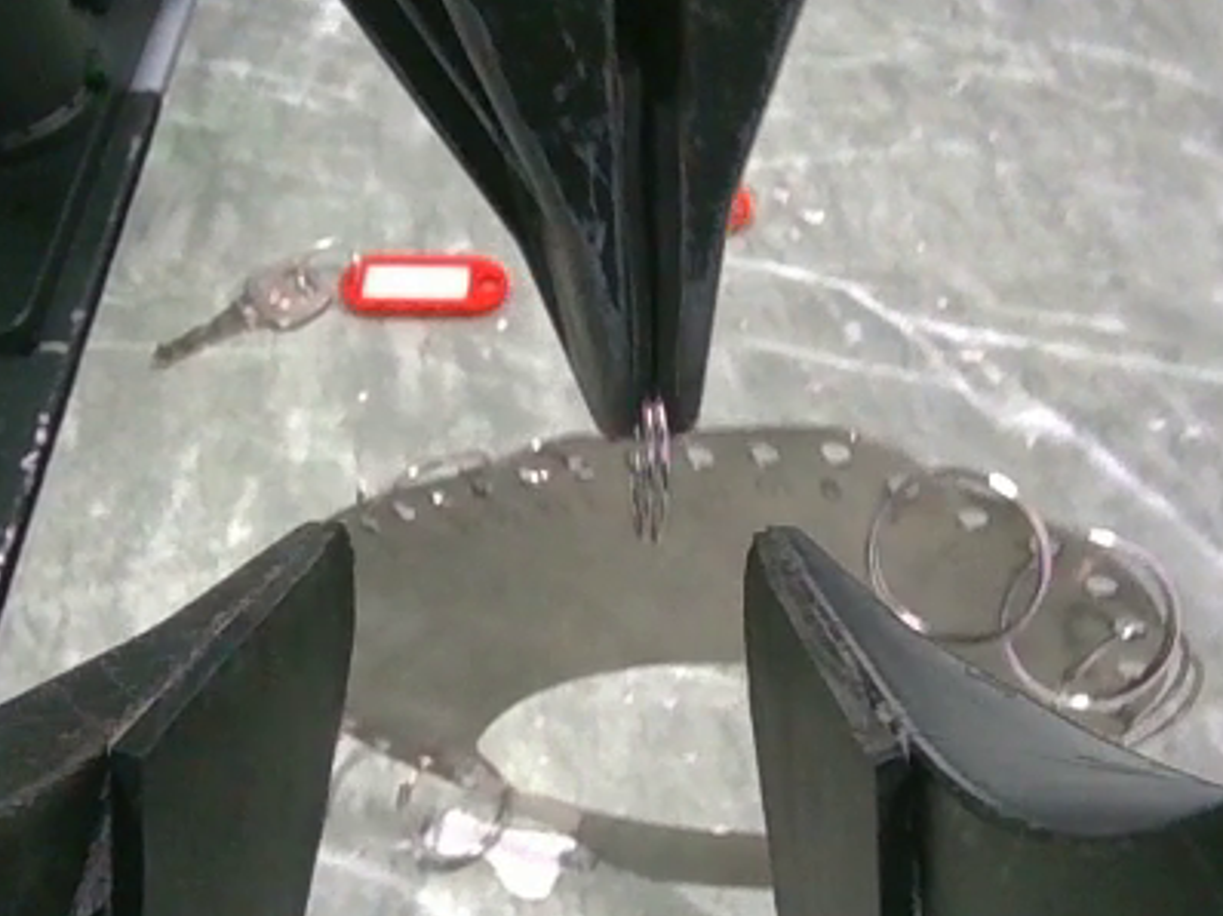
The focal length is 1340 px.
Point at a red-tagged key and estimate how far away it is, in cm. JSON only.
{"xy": [428, 287], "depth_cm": 38.4}
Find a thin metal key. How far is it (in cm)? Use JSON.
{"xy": [284, 302], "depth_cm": 38.5}
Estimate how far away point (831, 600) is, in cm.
11.5
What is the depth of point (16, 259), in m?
0.385
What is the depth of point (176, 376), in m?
0.368
